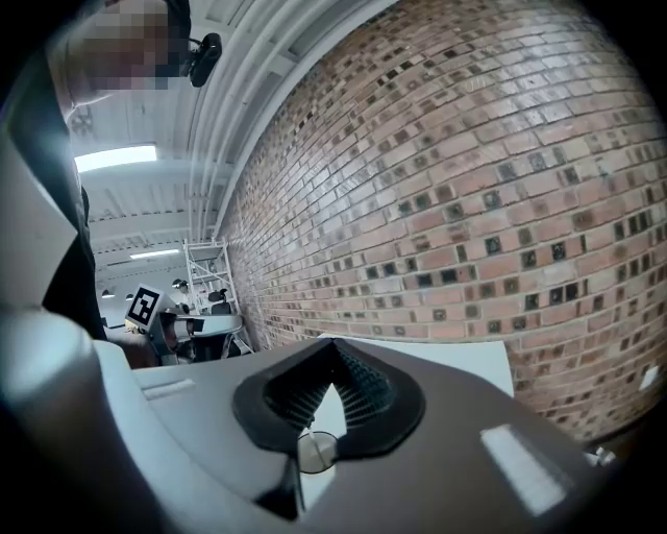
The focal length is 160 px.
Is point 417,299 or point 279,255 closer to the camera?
point 417,299

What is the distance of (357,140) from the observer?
535 mm

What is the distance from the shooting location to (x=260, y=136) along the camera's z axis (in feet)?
3.545

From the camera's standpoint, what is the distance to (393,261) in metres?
0.532

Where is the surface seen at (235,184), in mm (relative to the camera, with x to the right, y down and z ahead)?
(-1222, -991, 1631)

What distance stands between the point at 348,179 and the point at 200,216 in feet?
9.736

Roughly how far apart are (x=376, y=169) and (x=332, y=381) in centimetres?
61.6

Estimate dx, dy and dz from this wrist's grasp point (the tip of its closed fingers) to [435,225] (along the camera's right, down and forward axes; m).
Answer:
(0.311, -0.170, 0.315)

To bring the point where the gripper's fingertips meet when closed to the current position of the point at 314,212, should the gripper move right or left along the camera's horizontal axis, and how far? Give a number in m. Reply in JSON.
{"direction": "left", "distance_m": 0.093}

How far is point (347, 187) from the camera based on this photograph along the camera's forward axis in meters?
0.608

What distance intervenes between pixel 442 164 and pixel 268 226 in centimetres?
111.3

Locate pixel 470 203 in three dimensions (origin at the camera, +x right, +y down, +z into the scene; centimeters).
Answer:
(37.9, -16.9, 34.2)

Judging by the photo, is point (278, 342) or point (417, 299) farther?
point (278, 342)

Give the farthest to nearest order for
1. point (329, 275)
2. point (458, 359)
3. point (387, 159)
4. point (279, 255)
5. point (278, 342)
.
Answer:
1. point (278, 342)
2. point (279, 255)
3. point (329, 275)
4. point (387, 159)
5. point (458, 359)

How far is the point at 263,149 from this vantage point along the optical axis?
1.066 m

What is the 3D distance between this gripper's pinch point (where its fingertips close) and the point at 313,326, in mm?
885

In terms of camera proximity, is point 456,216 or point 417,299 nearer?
point 456,216

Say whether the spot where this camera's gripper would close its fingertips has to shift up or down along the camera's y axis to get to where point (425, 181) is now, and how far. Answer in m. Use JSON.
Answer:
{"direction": "up", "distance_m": 0.308}

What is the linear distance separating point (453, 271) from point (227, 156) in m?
2.416

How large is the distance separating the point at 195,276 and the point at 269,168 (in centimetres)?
189.9

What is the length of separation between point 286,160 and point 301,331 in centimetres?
113.1

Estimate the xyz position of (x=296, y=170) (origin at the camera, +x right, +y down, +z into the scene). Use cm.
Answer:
(-21.6, -53.8, 81.1)

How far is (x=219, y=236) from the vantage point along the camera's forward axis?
267.0cm

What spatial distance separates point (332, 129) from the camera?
602 millimetres

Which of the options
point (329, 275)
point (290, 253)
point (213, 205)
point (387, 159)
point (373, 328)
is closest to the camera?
point (387, 159)

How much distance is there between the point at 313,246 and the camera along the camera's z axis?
804mm

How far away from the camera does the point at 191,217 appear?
2.140 meters
